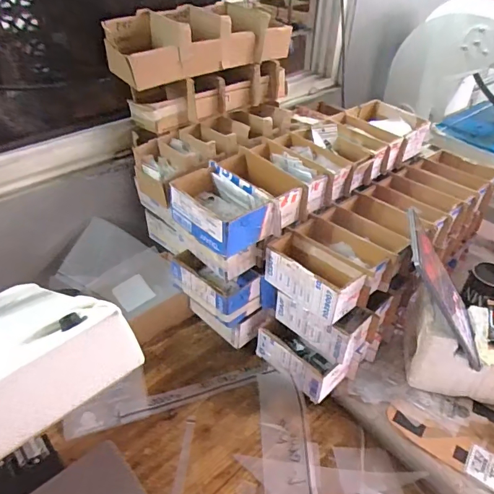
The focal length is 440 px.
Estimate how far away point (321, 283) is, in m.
0.700
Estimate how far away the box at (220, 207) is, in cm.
75.2
